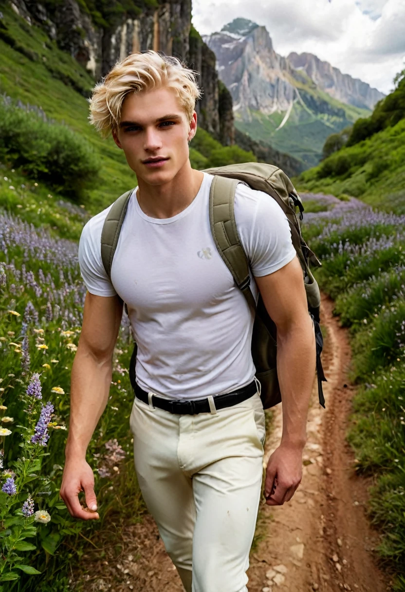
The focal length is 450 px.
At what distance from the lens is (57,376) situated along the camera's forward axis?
348 centimetres

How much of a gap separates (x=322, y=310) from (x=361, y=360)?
8.98ft

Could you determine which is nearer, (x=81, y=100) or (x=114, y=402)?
(x=114, y=402)

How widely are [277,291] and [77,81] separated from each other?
200 feet

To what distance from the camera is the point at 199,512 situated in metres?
2.12

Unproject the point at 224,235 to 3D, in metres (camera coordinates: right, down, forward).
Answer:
(0.10, -0.27, 2.04)

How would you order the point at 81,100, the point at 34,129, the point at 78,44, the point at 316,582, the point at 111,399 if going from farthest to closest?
the point at 78,44 → the point at 81,100 → the point at 34,129 → the point at 111,399 → the point at 316,582

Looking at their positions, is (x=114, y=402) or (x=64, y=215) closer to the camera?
(x=114, y=402)

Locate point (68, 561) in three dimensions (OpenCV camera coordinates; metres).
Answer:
(-0.86, 1.71, 2.89)

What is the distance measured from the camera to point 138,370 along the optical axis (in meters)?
2.52

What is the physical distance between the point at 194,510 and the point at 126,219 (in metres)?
1.70

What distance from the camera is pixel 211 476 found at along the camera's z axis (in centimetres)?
218

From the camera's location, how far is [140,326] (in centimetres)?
233

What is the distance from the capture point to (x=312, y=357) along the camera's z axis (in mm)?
2162

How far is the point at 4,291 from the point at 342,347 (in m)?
4.93

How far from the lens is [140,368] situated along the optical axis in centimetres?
251

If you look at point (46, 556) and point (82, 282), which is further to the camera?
point (82, 282)

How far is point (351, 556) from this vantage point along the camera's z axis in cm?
354

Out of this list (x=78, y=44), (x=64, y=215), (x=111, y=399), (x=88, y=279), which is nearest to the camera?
(x=88, y=279)

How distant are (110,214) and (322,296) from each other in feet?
25.6

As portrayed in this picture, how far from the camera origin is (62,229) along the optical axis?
31.4 feet

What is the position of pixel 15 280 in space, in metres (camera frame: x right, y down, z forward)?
(-2.04, -0.17, 4.88)

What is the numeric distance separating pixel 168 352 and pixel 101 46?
87.5 m
